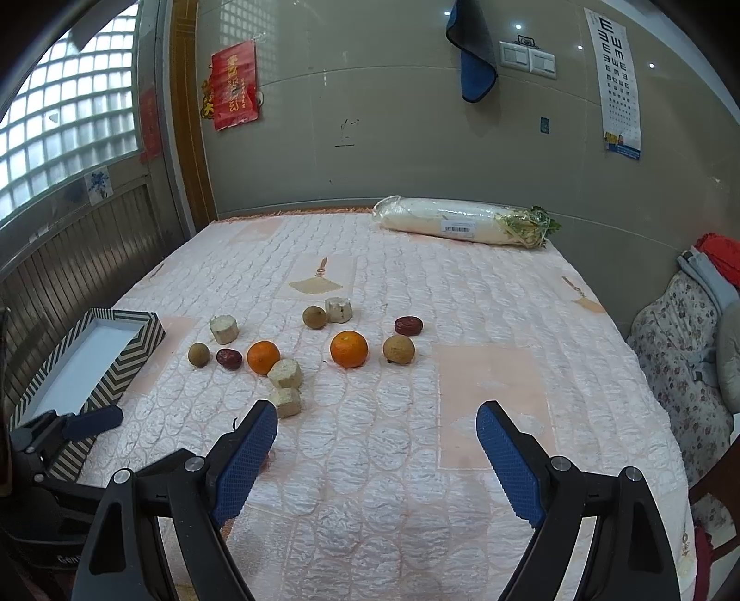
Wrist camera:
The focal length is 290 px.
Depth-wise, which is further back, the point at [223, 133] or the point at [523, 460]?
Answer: I'd go with the point at [223, 133].
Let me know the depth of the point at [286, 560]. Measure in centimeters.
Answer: It's roughly 13.0 centimetres from the lens.
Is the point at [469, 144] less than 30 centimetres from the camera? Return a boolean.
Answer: false
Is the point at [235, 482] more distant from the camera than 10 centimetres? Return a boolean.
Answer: false
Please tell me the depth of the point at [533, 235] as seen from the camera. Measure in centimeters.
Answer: About 42.0 centimetres from the camera.
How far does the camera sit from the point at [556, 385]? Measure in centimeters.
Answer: Close to 22.4 centimetres.
